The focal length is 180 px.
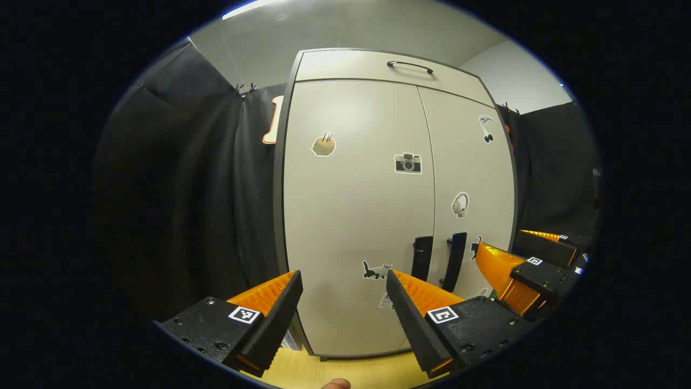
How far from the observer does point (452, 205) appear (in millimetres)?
266

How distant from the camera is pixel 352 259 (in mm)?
264

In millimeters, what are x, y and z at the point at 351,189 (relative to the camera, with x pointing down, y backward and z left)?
(-12, -264, -9)

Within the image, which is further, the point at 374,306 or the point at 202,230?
the point at 202,230

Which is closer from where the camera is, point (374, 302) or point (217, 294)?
point (374, 302)

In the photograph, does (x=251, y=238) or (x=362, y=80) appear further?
(x=251, y=238)

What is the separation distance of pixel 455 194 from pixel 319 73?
1.236 ft

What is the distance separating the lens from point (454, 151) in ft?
0.877

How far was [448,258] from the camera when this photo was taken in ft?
0.872

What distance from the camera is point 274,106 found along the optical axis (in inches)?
27.94

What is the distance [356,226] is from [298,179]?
12.2 cm

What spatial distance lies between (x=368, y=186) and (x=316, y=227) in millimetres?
108

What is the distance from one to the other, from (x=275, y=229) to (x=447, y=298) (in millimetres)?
255

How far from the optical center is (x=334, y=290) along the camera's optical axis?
10.37 inches

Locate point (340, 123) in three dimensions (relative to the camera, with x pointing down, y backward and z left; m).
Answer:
(-0.138, -0.264, 0.007)

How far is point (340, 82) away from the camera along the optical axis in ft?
0.865

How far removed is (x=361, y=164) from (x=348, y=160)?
0.88 inches

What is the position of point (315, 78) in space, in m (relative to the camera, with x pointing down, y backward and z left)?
(-0.267, -0.263, 0.059)

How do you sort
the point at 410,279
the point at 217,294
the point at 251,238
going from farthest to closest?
the point at 251,238, the point at 217,294, the point at 410,279

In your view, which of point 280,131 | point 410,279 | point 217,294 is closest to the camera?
point 410,279

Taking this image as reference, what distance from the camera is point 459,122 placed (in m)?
0.268

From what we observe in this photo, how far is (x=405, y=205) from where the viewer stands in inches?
10.43

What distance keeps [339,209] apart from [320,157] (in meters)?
0.098
